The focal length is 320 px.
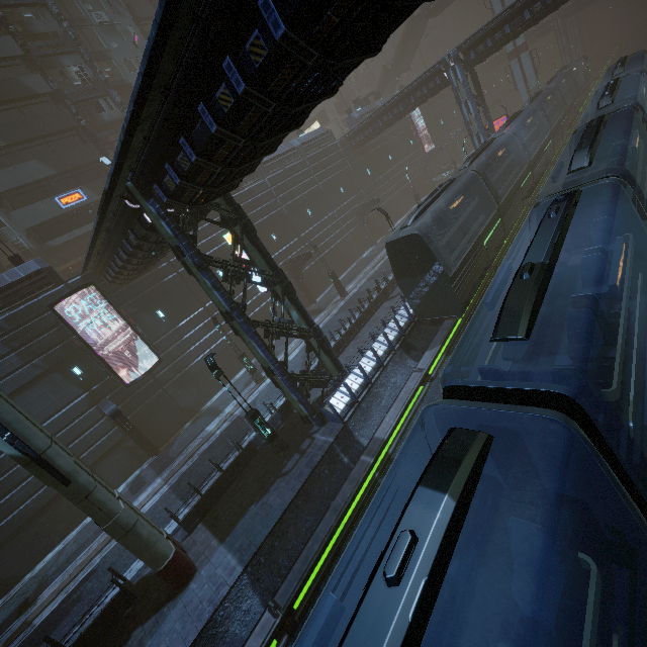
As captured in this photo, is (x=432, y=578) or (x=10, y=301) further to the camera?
(x=10, y=301)

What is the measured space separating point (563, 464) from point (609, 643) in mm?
2633

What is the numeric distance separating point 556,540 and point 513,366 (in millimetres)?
3603

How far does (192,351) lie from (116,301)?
595 cm

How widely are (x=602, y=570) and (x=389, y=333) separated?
12.6 m

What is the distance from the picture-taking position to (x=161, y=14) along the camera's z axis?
523cm

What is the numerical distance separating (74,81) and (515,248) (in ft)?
141

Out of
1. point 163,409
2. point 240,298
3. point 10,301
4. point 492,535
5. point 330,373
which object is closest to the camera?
point 492,535

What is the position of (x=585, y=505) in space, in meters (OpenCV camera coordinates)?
(3.81, 2.65, 4.70)

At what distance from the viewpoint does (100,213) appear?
41.2 ft

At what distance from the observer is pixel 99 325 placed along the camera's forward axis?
20.7 metres

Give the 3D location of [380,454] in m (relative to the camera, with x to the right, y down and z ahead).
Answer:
(2.20, 5.05, 12.48)

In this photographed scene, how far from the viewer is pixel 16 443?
28.4ft

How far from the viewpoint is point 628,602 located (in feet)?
15.6

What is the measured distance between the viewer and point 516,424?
14.8ft

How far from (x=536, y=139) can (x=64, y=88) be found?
44.3 metres

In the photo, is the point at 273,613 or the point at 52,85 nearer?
the point at 273,613

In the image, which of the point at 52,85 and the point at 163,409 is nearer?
the point at 163,409

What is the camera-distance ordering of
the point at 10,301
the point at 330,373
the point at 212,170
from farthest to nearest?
the point at 10,301 > the point at 330,373 > the point at 212,170

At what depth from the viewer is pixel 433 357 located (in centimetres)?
1502

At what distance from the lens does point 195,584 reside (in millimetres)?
10984

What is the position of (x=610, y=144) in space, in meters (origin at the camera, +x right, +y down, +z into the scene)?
(12.56, -7.87, 14.18)

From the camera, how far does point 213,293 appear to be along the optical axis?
41.7 feet
